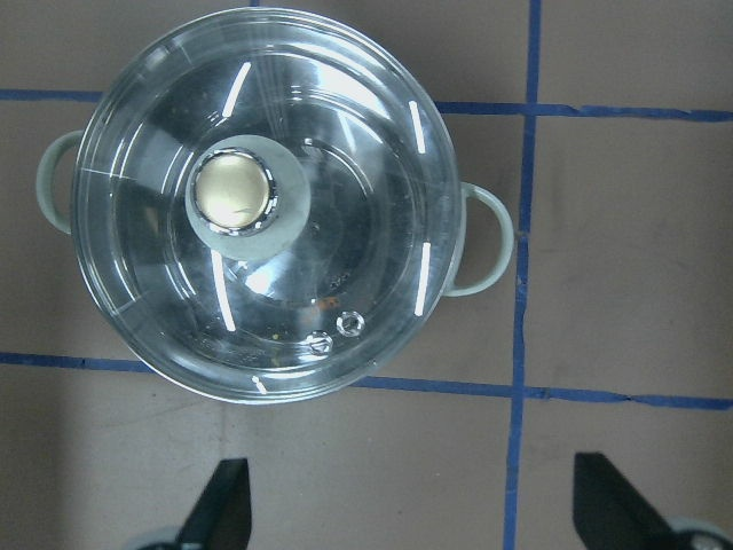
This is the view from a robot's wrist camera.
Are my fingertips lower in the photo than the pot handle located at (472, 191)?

Yes.

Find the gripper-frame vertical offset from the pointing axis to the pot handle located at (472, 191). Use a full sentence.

Viewed through the wrist-mounted camera, the pot handle located at (472, 191) is displaced vertically from the gripper's boresight by 9.0cm up.

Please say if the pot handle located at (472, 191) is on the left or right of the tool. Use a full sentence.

For alignment with the pot handle located at (472, 191), the direction of travel is right.

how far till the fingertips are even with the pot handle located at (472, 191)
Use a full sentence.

The approach-axis offset between the TCP and the pot handle located at (472, 191) is 19.0cm.

